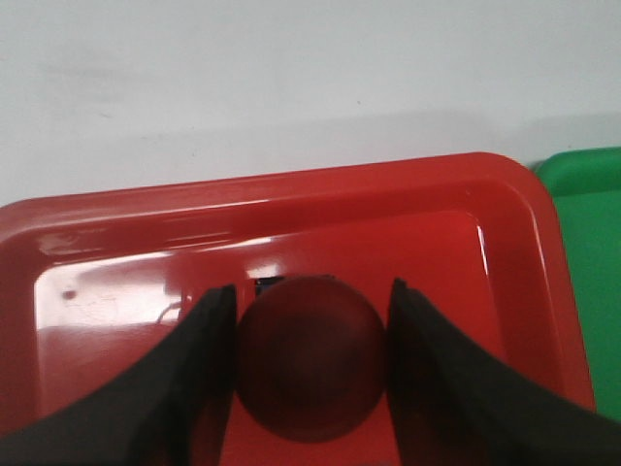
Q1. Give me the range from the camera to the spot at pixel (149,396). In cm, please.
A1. The distance between the lens and the spot at pixel (149,396) is 7.1 centimetres.

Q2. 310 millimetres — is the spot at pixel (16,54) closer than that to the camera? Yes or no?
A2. yes

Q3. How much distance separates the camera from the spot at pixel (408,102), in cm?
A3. The estimated depth of the spot at pixel (408,102) from the camera is 26.3 centimetres.

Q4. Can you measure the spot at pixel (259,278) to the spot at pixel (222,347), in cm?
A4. The spot at pixel (259,278) and the spot at pixel (222,347) sit about 12.7 centimetres from each other.

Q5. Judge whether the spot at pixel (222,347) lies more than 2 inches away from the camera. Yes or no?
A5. yes

